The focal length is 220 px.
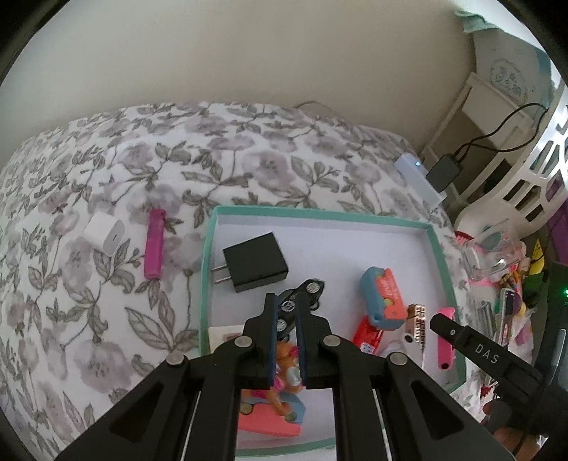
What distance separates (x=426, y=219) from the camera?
314 mm

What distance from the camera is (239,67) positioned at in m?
0.336

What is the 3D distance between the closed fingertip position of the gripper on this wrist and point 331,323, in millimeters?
98

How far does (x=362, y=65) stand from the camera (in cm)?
32.6

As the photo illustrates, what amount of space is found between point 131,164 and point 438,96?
0.677 meters

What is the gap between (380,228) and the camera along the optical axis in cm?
26.3

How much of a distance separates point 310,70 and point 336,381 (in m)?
0.501

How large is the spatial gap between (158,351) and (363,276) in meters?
0.219

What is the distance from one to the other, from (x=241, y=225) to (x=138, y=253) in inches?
4.78

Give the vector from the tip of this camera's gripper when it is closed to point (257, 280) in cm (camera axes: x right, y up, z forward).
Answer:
(-2.2, 0.3, 5.7)

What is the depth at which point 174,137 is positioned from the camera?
29.6 centimetres

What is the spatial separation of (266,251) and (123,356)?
0.590 ft

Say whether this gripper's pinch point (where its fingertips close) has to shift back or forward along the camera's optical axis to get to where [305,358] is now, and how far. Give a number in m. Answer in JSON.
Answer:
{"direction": "back", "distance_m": 0.057}

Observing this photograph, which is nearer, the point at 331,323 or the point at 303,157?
the point at 331,323

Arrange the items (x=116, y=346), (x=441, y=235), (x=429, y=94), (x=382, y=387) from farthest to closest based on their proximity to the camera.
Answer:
(x=429, y=94) > (x=441, y=235) > (x=116, y=346) > (x=382, y=387)

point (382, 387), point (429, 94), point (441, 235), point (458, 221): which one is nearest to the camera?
point (382, 387)

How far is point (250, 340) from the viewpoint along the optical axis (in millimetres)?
78

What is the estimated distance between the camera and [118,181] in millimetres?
236

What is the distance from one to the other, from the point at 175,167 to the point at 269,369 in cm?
28.9

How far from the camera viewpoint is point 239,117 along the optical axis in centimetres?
34.7

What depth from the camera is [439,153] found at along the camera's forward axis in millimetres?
436

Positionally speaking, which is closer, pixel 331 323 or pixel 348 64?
pixel 331 323

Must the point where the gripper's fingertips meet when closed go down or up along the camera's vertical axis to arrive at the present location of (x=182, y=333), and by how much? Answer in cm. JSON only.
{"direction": "down", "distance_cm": 4.9}

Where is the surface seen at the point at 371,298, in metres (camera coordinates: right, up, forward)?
(0.084, -0.052, 0.191)

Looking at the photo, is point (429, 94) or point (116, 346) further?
point (429, 94)

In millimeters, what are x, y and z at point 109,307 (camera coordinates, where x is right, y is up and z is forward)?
(-181, -67, 166)

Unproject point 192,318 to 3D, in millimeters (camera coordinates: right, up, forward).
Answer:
(-85, -70, 184)
